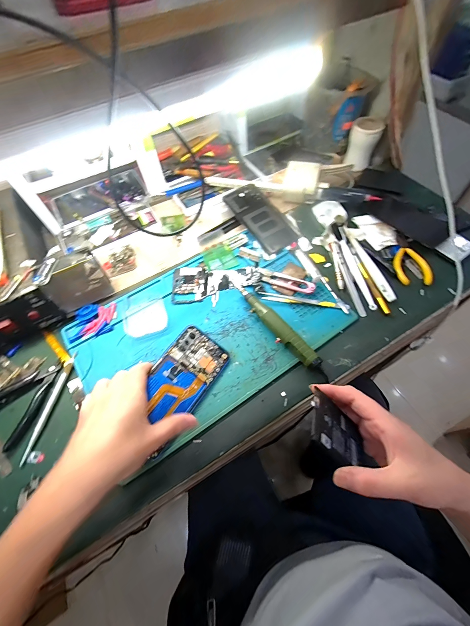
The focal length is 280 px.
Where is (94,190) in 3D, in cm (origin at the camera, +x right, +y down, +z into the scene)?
(-29.7, -26.0, 58.6)

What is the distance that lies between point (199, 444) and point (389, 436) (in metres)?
0.207

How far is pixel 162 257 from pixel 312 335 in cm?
29.3

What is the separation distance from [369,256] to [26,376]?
544 mm

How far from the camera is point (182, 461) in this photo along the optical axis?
329 mm

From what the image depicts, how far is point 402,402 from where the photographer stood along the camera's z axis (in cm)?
102.5

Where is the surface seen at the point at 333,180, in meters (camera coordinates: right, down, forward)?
(0.200, -0.268, 0.558)

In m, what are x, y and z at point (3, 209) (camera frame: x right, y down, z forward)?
(-0.354, -0.158, 0.422)

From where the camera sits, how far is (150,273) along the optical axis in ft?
1.575

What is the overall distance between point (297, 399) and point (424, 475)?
0.143 m

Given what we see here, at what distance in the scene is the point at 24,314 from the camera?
380mm

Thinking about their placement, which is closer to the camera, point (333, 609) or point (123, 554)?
point (333, 609)

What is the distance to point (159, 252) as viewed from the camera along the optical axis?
1.637 feet

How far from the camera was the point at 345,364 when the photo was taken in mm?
371

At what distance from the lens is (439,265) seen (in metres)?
0.427

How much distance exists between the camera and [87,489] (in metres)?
0.222

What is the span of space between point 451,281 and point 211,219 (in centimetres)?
41.1

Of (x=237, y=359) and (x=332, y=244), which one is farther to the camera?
(x=332, y=244)

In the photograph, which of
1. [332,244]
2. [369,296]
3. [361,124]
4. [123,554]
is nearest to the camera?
[369,296]

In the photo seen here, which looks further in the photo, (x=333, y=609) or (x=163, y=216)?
(x=163, y=216)

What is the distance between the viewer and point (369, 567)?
0.323 m

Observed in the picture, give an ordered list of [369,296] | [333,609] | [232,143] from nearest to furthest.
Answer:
[333,609] → [369,296] → [232,143]

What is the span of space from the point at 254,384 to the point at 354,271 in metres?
0.234
